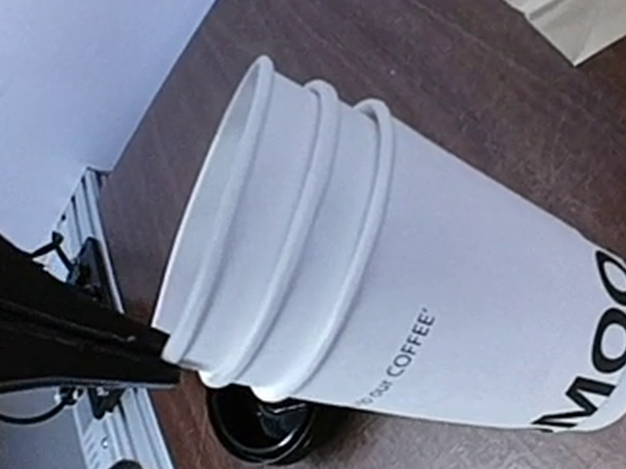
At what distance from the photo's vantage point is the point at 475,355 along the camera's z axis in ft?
0.518

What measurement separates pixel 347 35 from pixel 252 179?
1.117 ft

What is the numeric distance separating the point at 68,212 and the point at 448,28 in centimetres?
57.1

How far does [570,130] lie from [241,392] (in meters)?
0.242

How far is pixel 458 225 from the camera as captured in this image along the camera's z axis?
0.155m

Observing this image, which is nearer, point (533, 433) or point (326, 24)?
point (533, 433)

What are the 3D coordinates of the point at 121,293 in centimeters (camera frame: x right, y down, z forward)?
(-18.4, 5.8, 61.4)

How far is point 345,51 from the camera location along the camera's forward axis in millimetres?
446

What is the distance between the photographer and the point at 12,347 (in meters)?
0.126

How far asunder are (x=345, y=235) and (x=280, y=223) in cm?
1.5

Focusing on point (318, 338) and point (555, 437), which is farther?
point (555, 437)

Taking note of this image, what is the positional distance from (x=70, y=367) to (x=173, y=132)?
1.653 feet

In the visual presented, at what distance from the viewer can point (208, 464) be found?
0.445m

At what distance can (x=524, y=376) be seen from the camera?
16.5cm

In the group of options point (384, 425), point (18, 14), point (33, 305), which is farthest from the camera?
point (18, 14)

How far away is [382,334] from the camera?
14.9 centimetres

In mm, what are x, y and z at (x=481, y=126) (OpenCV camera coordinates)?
(89, -57, 338)

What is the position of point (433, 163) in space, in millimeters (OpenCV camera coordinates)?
(30, -18, 161)

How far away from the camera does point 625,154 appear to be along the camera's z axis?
0.270 metres

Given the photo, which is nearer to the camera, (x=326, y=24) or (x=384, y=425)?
(x=384, y=425)

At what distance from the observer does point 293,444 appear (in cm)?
33.8

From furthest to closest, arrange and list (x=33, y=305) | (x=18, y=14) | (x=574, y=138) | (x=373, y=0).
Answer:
(x=18, y=14) → (x=373, y=0) → (x=574, y=138) → (x=33, y=305)

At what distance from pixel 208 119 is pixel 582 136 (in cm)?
36.1
